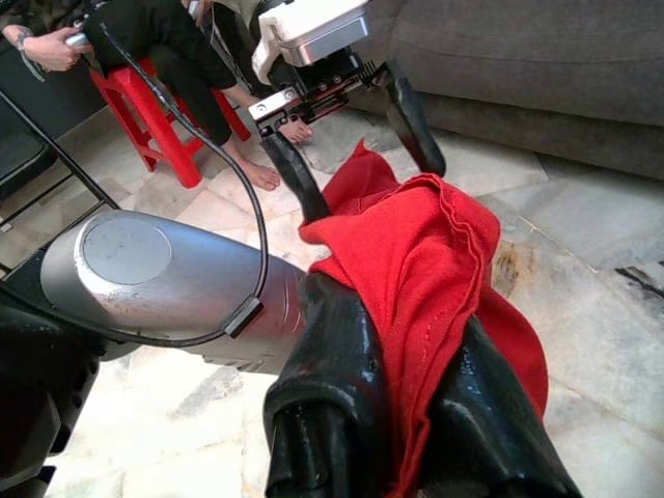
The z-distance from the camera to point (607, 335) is 78.5 centimetres.
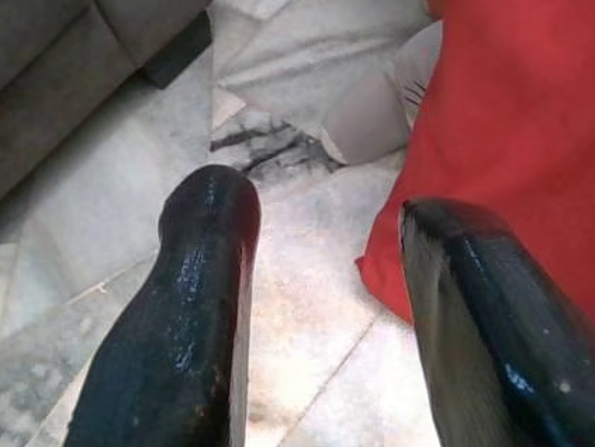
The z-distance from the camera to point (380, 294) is 63.7 centimetres.
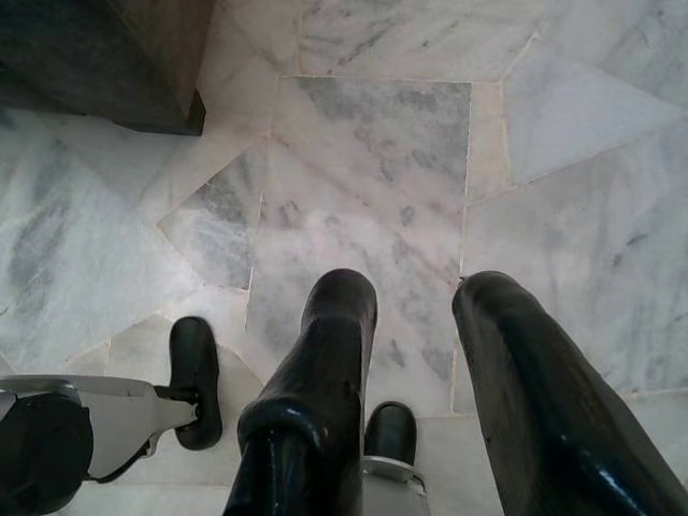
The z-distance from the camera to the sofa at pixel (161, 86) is 51.1 centimetres.
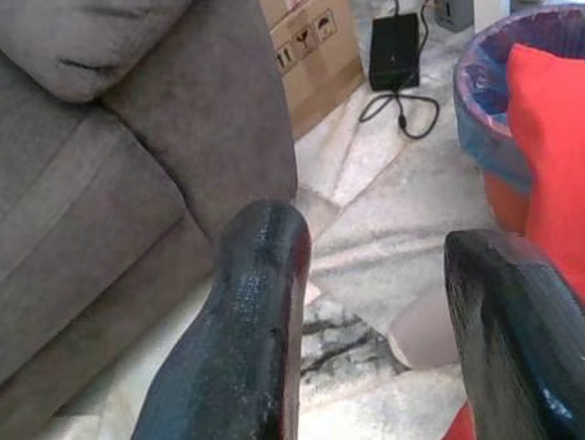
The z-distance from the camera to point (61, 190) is 60.2 centimetres.
